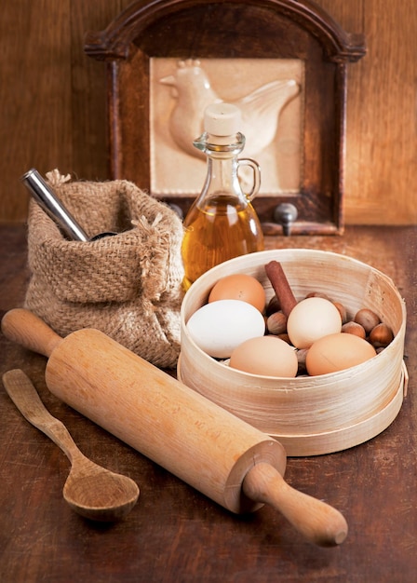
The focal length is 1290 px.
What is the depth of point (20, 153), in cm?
142.4
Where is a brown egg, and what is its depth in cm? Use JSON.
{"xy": [265, 358], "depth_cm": 96.1}
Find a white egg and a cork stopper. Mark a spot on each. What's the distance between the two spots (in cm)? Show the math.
White egg: pixel (224, 326), depth ≈ 101.0 cm
Cork stopper: pixel (221, 122), depth ≈ 107.6 cm
Difference in the image plane ≈ 16.8 cm
Depth difference = 107.6 - 101.0 = 6.6 cm
Distance = √(difference in the image plane² + depth difference²) = √(16.8² + 6.6²) = 18.0 cm
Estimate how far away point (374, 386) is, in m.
0.961
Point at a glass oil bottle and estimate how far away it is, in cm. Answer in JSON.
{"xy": [221, 198], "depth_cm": 111.8}
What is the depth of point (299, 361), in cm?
99.8
